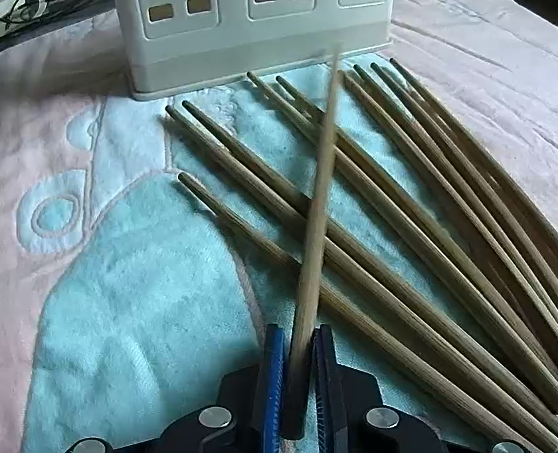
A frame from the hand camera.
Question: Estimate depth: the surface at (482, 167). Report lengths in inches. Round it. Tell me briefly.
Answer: From where the picture was taken, the surface at (482, 167) is about 7 in away.

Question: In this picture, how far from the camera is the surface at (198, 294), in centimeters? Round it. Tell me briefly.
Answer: The range from the camera to the surface at (198, 294) is 14 cm.

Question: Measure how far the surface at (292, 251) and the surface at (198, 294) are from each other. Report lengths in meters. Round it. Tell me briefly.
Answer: The surface at (292, 251) and the surface at (198, 294) are 0.04 m apart.

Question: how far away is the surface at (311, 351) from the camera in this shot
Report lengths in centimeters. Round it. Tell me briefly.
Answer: The surface at (311, 351) lies at roughly 12 cm from the camera.

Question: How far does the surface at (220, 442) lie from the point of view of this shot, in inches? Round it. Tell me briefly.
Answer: The surface at (220, 442) lies at roughly 3 in from the camera.

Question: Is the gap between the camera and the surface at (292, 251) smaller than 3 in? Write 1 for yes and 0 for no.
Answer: 0

